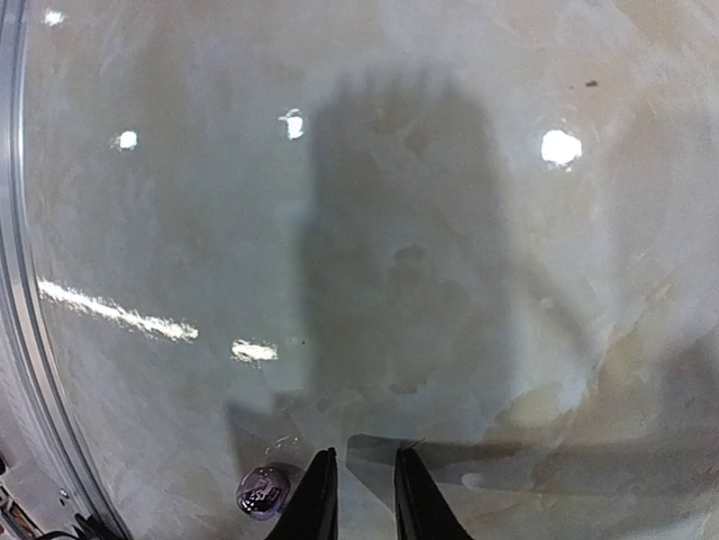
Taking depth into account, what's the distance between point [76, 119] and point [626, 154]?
Approximately 15.8 cm.
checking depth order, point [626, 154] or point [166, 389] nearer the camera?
Point [626, 154].
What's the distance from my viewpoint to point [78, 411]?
Approximately 15.2 cm.
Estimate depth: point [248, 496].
Approximately 10.2 cm.
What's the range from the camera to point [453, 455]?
Approximately 8.9 cm.
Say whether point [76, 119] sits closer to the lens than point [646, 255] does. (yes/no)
No.
